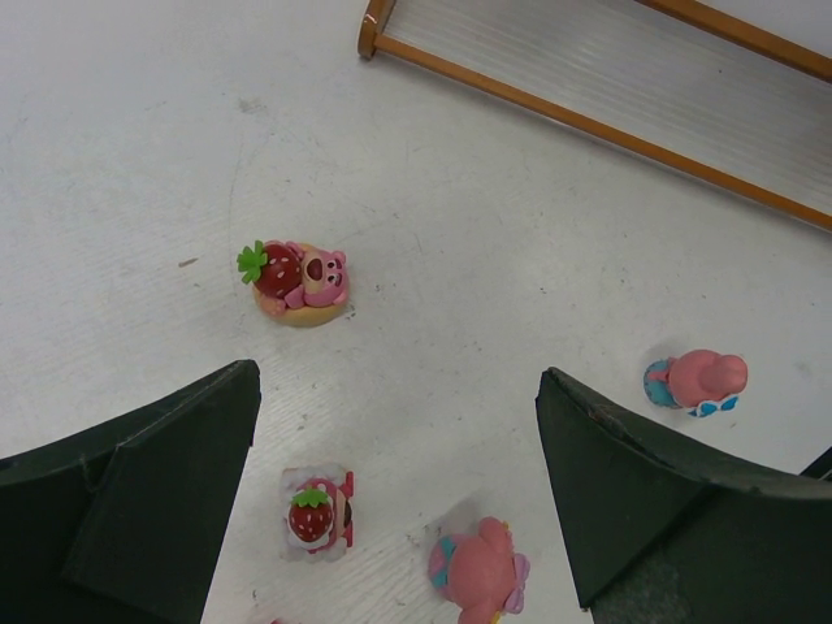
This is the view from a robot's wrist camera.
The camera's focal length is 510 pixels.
Using only one horizontal arrow key, which one, right or left, walks a crosshair from the strawberry toy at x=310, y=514 onto the pink figurine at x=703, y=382?
Right
From the camera's view, to sweep the strawberry toy away from the gripper, do you sweep to the left?
Yes
If the camera were level and pointing due south, would the pink figurine be toward the east or west?
West
